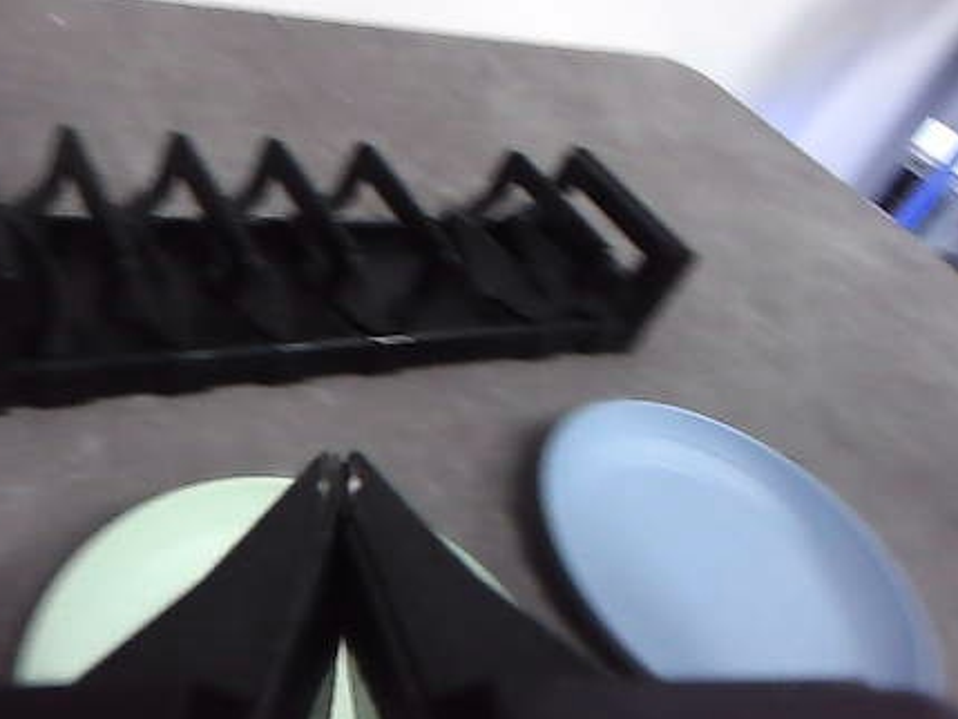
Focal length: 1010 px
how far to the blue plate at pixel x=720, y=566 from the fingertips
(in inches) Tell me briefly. About 16.9 inches from the blue plate.
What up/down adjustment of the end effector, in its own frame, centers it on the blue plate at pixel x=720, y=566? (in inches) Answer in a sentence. The gripper should go 9.3 inches down.
